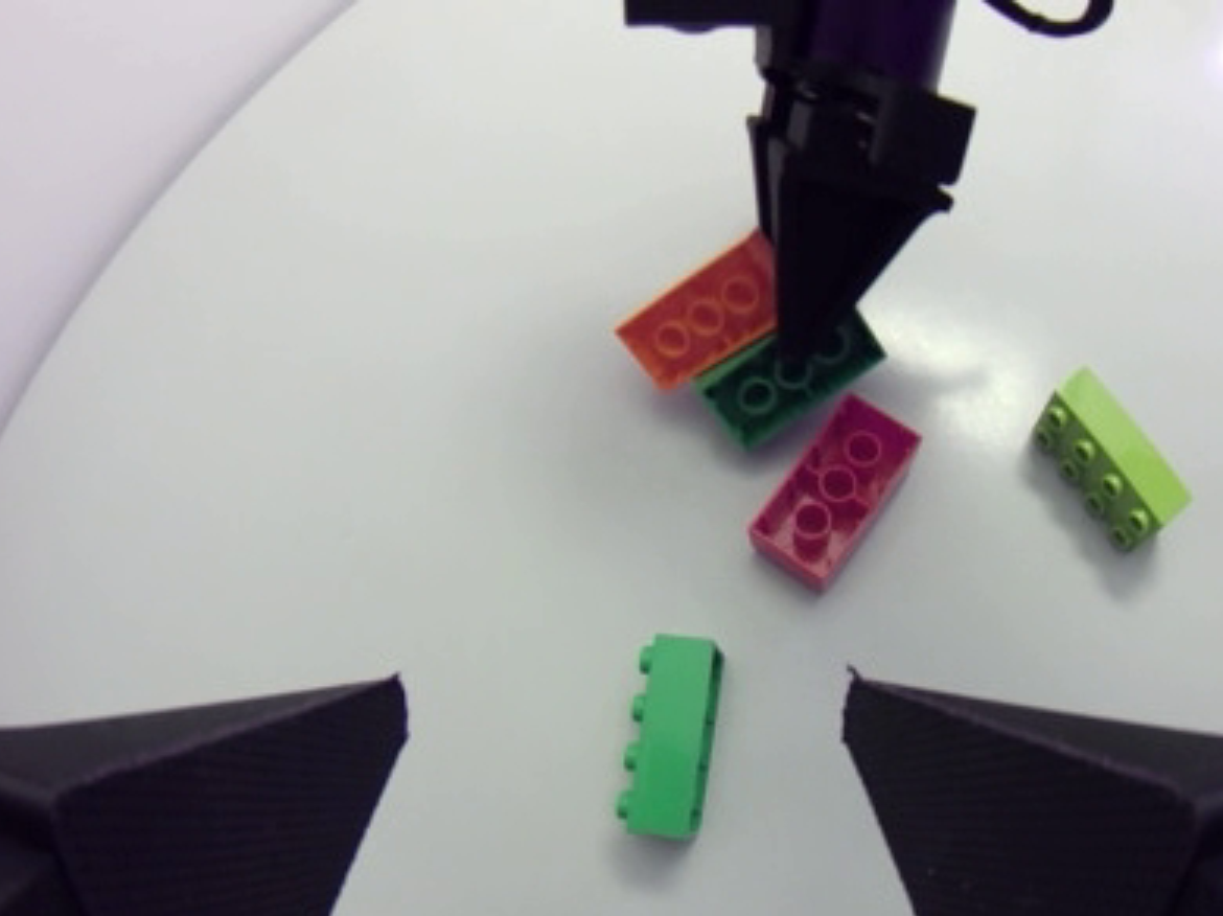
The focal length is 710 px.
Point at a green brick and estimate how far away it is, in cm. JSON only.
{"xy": [675, 732], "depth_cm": 21.0}
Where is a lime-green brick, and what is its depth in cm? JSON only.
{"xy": [1114, 462], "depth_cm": 20.1}
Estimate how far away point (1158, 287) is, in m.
0.247
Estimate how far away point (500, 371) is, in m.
0.310
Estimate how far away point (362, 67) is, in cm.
46.1
